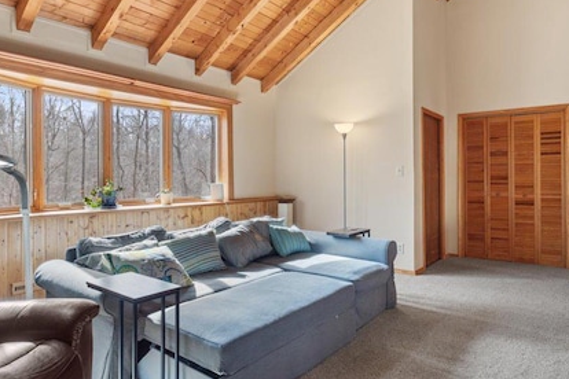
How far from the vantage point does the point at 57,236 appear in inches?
136

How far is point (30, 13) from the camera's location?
3.14 m

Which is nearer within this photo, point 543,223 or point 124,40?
point 124,40

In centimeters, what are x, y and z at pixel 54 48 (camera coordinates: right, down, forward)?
(-206, -126, 349)

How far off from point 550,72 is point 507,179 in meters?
1.42

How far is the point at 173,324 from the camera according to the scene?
6.93 feet

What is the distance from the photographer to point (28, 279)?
237 cm

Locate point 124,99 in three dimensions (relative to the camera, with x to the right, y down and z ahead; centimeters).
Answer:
(-172, -97, 424)

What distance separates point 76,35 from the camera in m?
3.63

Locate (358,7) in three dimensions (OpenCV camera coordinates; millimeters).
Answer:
(921, -2287, 4912)

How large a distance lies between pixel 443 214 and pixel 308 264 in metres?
2.98

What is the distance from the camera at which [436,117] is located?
5.27 m

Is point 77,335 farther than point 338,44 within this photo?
No

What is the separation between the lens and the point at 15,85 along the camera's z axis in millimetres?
3448

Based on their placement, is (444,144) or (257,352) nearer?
(257,352)

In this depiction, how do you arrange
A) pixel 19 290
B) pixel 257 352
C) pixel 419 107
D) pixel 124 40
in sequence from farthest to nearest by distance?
pixel 419 107, pixel 124 40, pixel 19 290, pixel 257 352

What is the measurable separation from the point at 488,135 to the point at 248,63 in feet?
11.0

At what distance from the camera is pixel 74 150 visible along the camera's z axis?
12.8 feet

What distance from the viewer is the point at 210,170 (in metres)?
5.21

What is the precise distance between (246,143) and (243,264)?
242 cm

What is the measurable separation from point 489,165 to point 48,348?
17.6 feet

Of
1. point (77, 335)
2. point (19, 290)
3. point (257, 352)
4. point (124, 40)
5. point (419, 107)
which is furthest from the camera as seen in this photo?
point (419, 107)

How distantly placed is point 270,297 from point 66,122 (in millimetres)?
2765
